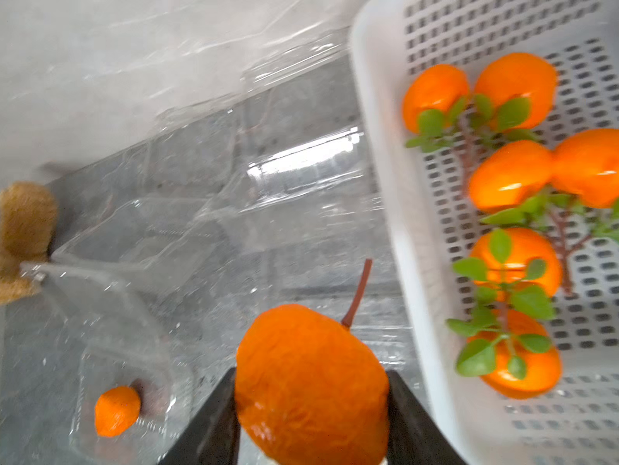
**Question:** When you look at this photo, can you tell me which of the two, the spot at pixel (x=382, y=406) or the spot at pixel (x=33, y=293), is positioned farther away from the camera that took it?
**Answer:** the spot at pixel (x=33, y=293)

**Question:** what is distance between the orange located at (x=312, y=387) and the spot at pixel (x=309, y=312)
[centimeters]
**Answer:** 2.4 cm

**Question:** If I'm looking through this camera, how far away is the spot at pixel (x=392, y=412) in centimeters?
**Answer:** 7.9 cm

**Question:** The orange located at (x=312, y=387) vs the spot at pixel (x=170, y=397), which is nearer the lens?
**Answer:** the orange located at (x=312, y=387)

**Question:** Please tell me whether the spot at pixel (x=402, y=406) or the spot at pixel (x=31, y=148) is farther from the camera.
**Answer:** the spot at pixel (x=31, y=148)

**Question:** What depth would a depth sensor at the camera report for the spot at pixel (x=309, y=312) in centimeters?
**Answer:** 9.3 cm

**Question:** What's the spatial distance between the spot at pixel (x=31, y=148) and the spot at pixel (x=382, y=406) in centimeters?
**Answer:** 66.2 cm

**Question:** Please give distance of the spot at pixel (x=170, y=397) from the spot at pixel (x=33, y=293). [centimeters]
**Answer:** 36.7 cm

